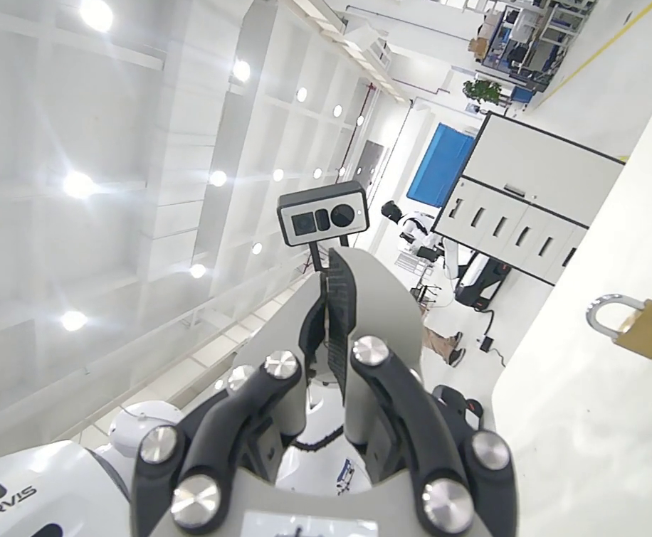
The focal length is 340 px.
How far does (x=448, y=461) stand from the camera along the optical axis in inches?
2.86

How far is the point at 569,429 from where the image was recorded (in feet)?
1.148

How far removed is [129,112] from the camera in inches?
132.13

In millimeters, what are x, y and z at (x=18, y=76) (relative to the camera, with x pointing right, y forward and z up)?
(-2407, 2413, 1519)

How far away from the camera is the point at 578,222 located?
5.864 feet

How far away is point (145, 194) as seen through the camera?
3.885 m

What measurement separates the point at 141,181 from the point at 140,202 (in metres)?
0.250

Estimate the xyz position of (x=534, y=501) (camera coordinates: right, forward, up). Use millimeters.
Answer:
(215, 342, -238)

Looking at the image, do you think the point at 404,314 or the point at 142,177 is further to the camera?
the point at 142,177

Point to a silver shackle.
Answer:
[594, 309]

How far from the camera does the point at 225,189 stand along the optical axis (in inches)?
199.92

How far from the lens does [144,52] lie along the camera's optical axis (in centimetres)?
316.6

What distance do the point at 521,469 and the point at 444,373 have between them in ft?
12.764

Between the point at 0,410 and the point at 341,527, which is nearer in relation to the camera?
the point at 341,527

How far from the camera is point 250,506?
0.067 metres

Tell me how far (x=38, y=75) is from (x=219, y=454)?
3.685 m

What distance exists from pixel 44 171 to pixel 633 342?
386.2 cm

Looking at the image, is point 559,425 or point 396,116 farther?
point 396,116
